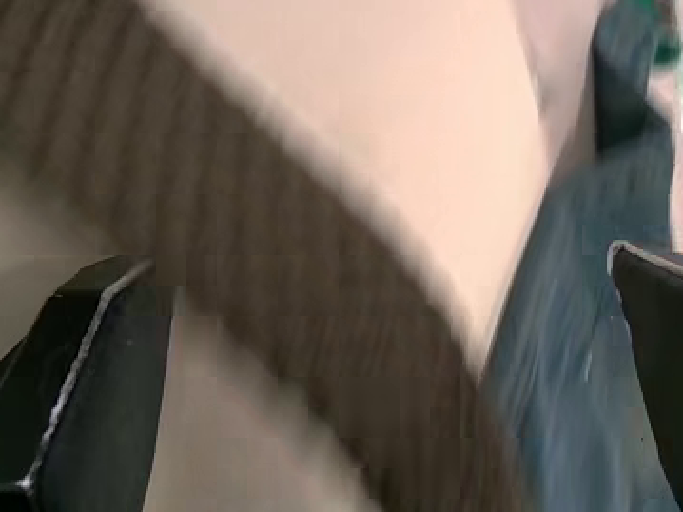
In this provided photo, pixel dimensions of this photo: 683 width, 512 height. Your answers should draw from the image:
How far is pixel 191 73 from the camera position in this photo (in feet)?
0.26

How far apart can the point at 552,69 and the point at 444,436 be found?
0.19 meters

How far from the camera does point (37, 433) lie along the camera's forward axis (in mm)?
61

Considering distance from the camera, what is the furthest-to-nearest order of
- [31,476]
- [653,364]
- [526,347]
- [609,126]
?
[609,126] > [526,347] > [653,364] > [31,476]

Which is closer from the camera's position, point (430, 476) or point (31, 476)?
point (31, 476)

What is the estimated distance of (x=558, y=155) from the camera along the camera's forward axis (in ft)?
0.85

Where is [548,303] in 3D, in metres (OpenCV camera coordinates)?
(0.061, 0.014, 0.225)

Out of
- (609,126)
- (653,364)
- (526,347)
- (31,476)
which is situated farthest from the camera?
(609,126)

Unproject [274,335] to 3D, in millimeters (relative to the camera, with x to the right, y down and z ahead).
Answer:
(-7, 9, 84)

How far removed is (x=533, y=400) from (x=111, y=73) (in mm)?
164

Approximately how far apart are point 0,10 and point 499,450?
7.8 centimetres

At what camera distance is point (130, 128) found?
77 mm

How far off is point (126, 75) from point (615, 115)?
0.28 metres

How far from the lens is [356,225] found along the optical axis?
0.09m

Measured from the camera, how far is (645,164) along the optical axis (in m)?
0.30

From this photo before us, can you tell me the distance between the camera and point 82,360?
0.07m

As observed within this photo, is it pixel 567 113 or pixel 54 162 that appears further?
pixel 567 113

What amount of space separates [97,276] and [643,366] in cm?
6.5

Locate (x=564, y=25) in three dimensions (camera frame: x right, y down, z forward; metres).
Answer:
(0.080, -0.083, 0.268)

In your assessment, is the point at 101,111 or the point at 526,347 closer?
the point at 101,111

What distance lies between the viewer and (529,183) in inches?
9.03

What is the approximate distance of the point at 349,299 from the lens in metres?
0.09
